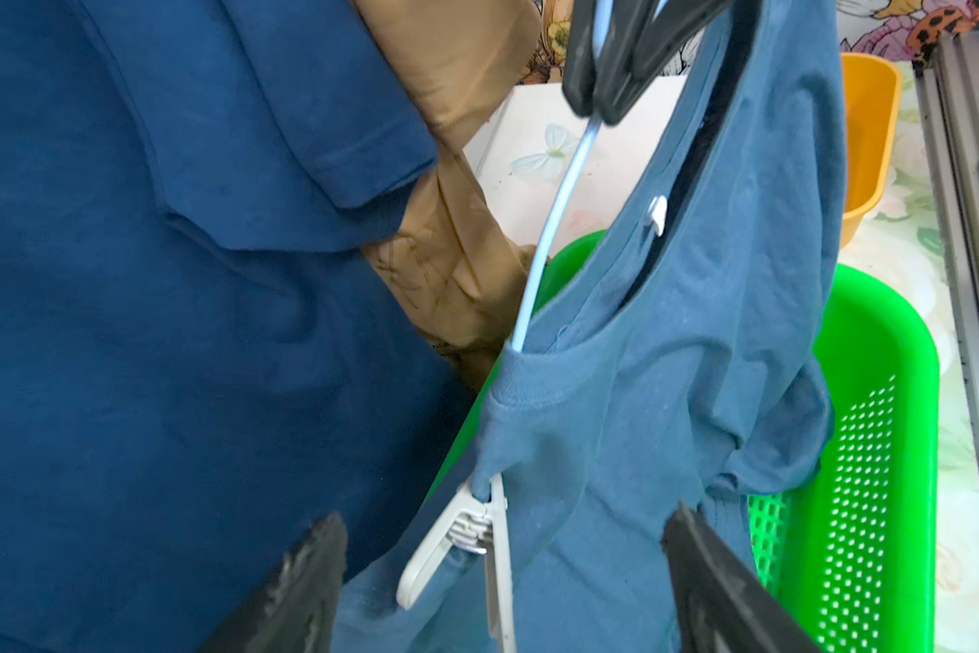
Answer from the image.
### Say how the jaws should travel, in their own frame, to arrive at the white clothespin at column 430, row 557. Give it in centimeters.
left by 2.7, down by 6.2, forward by 3.8

